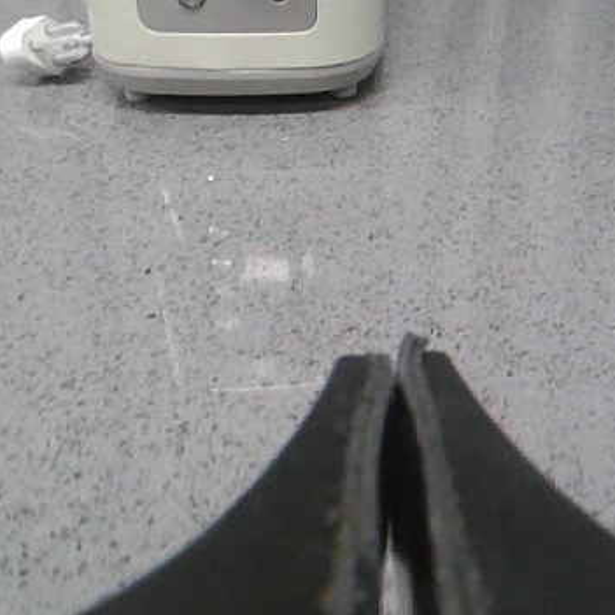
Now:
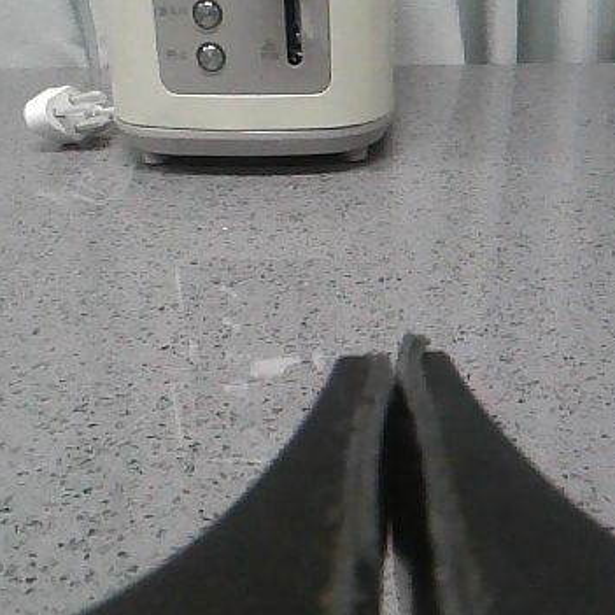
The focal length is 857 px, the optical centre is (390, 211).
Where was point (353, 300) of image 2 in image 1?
[342, 261]
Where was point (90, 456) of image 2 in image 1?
[79, 437]
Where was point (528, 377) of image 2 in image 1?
[517, 347]
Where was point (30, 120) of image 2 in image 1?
[6, 55]
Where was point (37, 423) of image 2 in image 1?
[25, 400]
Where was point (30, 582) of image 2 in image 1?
[23, 575]
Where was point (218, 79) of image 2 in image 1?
[199, 17]
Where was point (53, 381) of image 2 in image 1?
[40, 353]
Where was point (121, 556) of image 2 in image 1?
[113, 546]
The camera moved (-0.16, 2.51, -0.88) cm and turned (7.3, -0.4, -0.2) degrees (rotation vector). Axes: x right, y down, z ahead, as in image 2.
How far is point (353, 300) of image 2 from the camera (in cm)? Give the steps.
Same point in image 1: (342, 261)
Lens distortion: small
Corrected for the turn = (342, 261) rotated by (-7.3, 0.4, 0.2) degrees = (347, 372)
Parallax in y = 372 − 300 = 72 px
Pixels from centre = 372 − 211 = 161 px
Depth = (focal length × move down − pixels from centre × move ahead) ÷ parallax = (857 × 2.51 − 161 × (-0.88)) ÷ 72 = (2151.07 − (-141.68)) ÷ 72 = 2292.75 ÷ 72 = 31.8 cm
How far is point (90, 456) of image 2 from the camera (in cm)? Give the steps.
Same point in image 1: (79, 437)
Lens distortion: small
Corrected for the turn = (79, 437) rotated by (-7.3, 0.4, 0.2) degrees = (71, 557)
Parallax in y = 557 − 456 = 101 px
Pixels from centre = 557 − 211 = 346 px
Depth = (focal length × move down − pixels from centre × move ahead) ÷ parallax = (857 × 2.51 − 346 × (-0.88)) ÷ 101 = (2151.07 − (-304.48)) ÷ 101 = 2455.55 ÷ 101 = 24.3 cm
